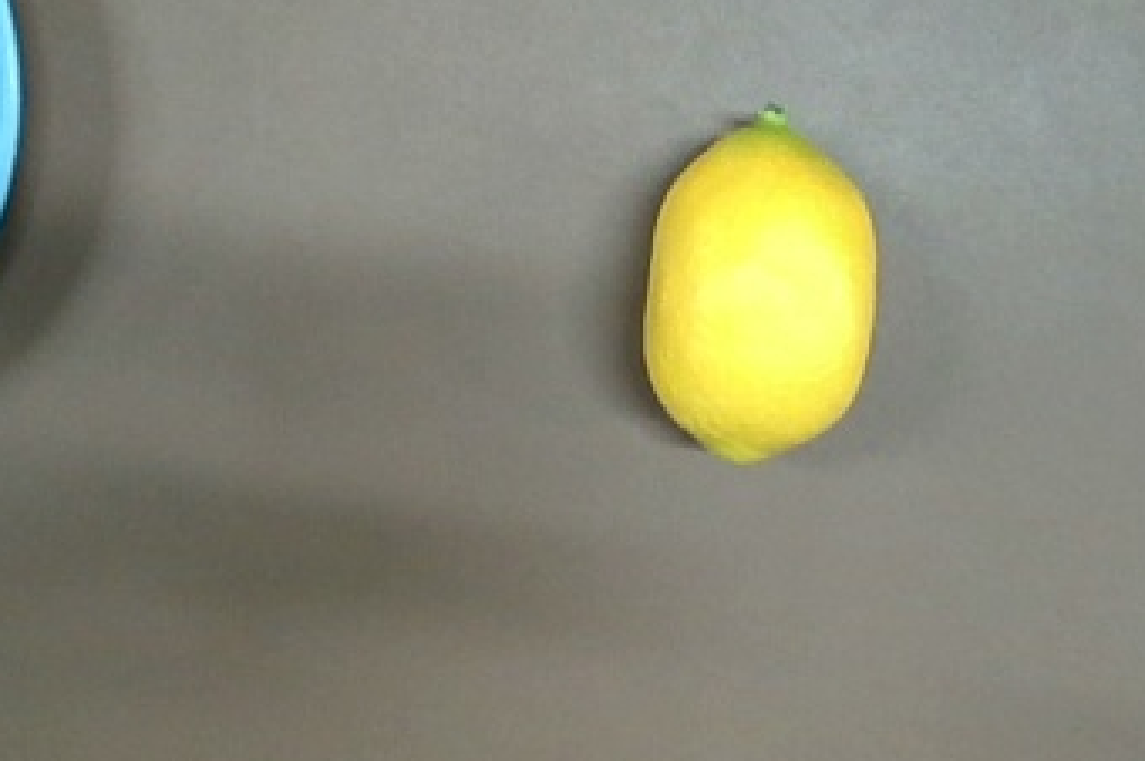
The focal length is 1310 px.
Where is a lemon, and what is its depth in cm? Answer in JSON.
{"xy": [762, 271], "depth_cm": 31.7}
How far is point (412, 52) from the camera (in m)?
0.365
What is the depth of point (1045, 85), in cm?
36.6
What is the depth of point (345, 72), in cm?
36.6
